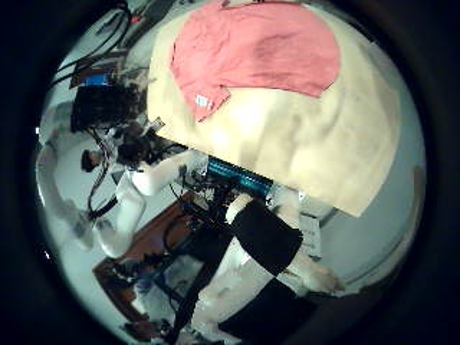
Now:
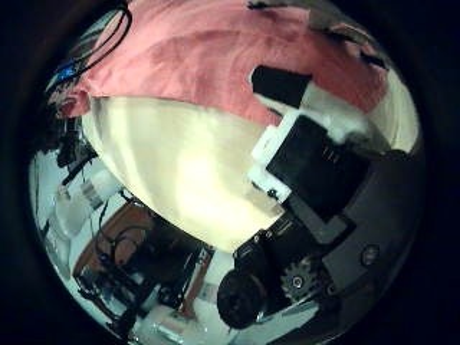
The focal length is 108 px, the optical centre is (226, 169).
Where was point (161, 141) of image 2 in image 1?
[262, 114]
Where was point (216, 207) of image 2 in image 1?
[284, 139]
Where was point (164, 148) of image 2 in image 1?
[262, 117]
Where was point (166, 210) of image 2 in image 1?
[251, 157]
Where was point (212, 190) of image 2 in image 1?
[282, 130]
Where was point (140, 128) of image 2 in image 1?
[249, 110]
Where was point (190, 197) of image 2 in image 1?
[272, 138]
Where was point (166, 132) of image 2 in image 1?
[264, 110]
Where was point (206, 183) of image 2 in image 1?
[280, 127]
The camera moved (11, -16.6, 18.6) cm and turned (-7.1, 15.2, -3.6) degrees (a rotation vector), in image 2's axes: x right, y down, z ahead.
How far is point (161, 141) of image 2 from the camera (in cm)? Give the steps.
In image 1: (262, 114)
Lens distortion: too large to triangulate
Depth by eye ≈ 10.5 cm
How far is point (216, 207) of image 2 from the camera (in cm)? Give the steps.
In image 1: (284, 139)
Lens distortion: too large to triangulate
Depth by eye ≈ 13.1 cm
